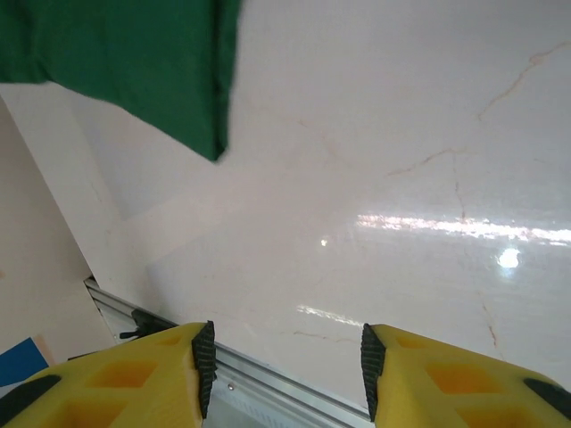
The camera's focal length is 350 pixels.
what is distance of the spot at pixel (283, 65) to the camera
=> 205 mm
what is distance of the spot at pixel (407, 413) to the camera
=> 63 mm
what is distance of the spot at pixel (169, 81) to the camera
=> 251 mm
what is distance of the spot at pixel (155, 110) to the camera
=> 276 mm
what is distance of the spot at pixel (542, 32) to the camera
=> 131 mm
